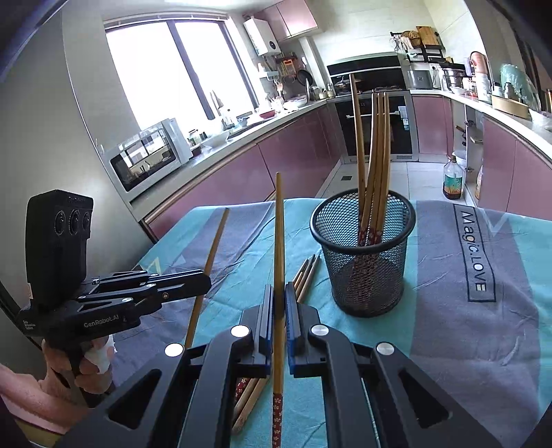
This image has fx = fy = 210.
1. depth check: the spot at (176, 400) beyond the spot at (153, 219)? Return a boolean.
false
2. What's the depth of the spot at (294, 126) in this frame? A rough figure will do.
1441 mm
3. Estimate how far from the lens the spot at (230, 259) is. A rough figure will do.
346 mm
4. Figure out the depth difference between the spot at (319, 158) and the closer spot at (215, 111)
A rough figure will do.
338 mm
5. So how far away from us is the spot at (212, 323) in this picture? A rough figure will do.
250 mm
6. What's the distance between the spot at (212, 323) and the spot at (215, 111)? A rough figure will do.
1815 mm
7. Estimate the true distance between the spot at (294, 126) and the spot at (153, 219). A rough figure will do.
1243 mm
